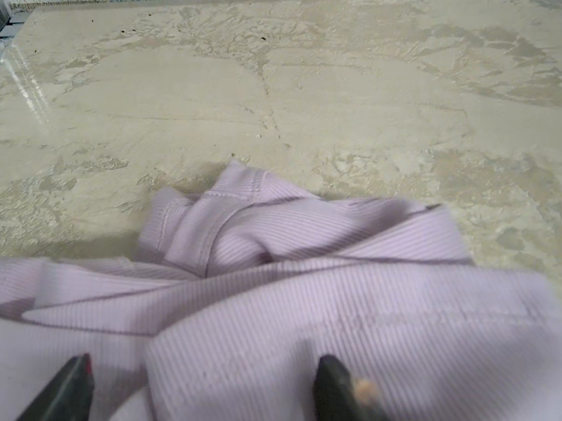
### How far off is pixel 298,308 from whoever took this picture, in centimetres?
about 11.0 cm

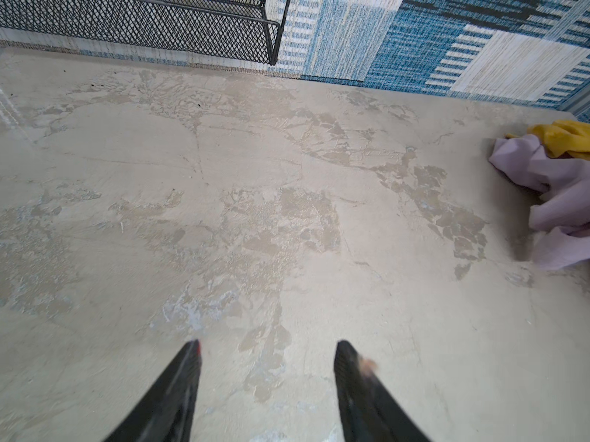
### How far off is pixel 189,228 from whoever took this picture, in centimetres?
about 25.3 cm

